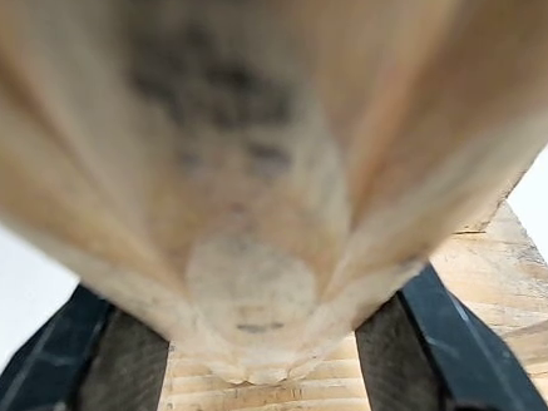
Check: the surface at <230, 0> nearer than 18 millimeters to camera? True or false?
false
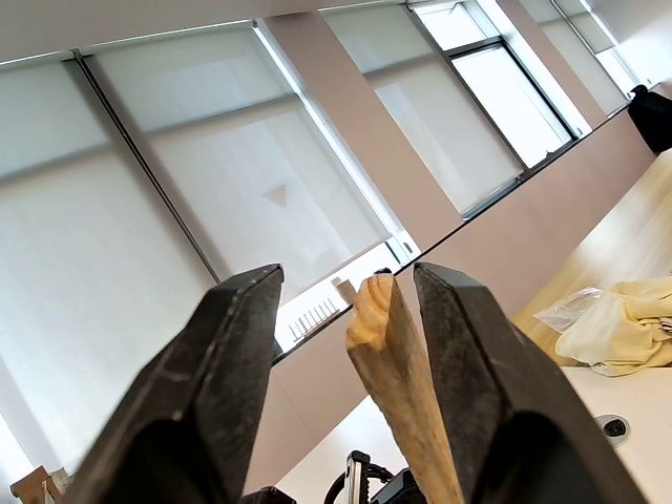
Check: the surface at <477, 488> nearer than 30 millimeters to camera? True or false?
false
